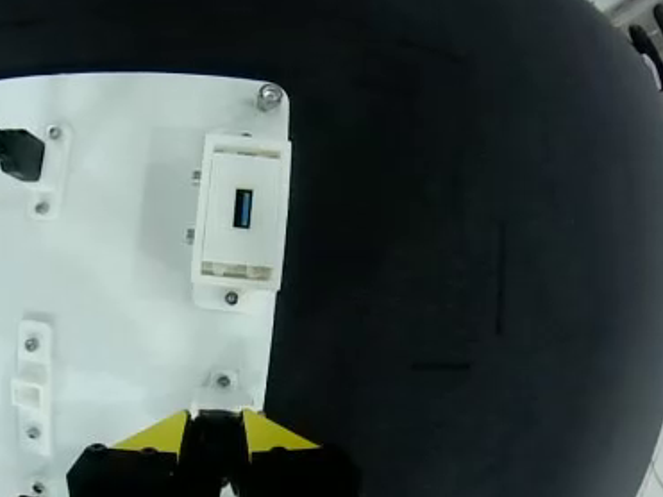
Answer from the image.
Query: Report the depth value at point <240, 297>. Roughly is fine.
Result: 13 cm
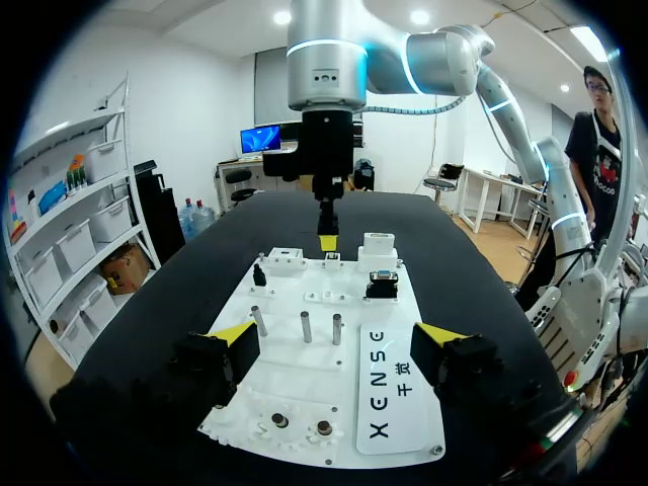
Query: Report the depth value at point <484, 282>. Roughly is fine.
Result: 30 cm
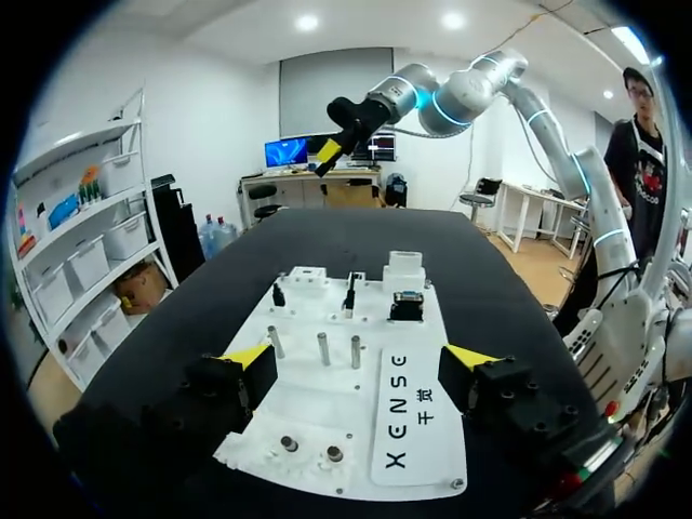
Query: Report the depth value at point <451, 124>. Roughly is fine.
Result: 37 cm
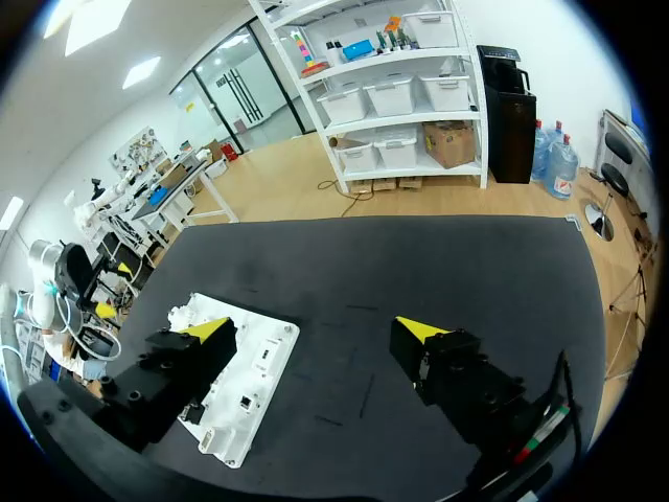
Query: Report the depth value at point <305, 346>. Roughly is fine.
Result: 28 cm
